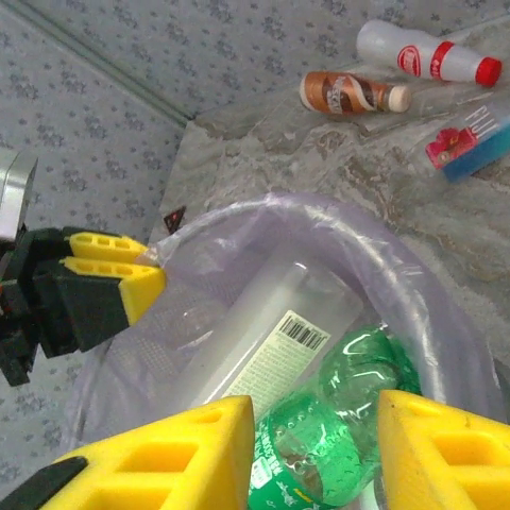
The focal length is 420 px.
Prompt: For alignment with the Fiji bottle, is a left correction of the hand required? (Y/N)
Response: N

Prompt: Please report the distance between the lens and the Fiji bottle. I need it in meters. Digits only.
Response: 0.426

